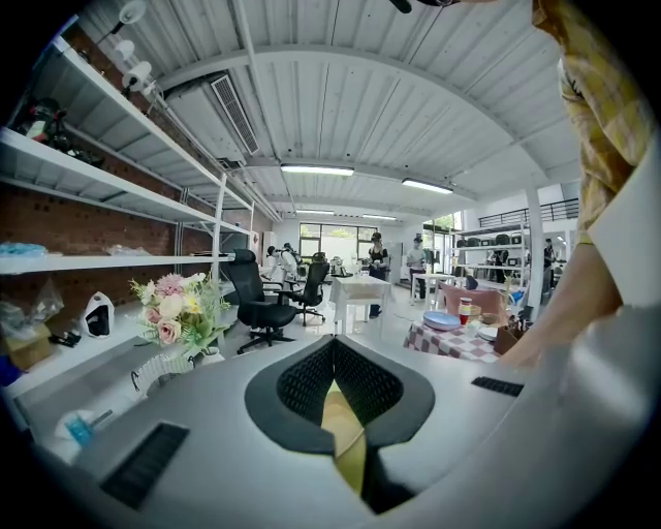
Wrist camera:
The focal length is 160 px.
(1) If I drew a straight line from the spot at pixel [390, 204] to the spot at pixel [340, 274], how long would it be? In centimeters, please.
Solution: About 394.7 centimeters
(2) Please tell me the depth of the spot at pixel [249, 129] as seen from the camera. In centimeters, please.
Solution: About 158.1 centimeters
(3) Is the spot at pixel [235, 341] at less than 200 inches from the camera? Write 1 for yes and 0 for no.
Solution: 1
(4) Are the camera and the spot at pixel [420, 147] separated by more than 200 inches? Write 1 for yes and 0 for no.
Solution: 0
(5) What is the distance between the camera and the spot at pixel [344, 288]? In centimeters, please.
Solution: About 178.3 centimeters
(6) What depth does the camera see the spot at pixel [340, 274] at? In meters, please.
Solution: About 2.380 meters
